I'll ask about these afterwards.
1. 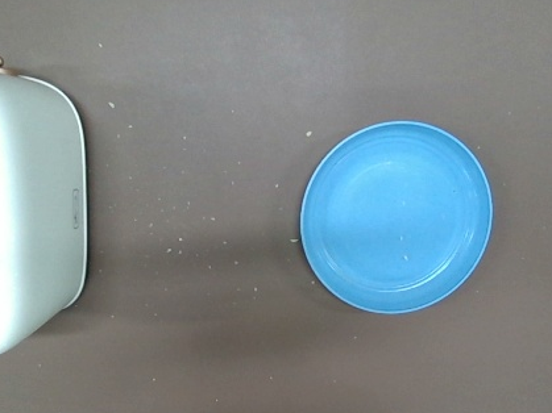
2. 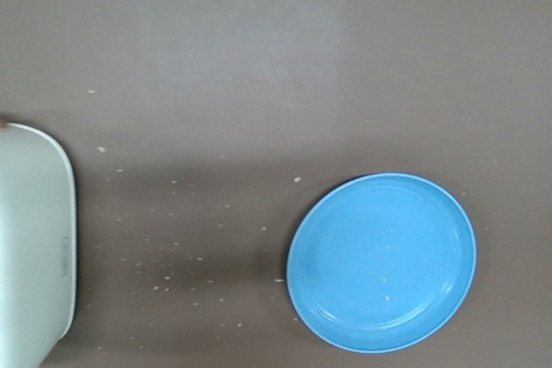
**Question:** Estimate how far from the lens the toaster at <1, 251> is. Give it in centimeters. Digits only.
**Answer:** 30.9

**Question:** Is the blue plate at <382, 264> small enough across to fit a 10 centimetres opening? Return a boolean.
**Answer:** false

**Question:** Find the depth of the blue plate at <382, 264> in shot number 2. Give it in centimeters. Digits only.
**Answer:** 48.4

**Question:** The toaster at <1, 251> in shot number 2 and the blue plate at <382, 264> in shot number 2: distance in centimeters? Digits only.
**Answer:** 36.1

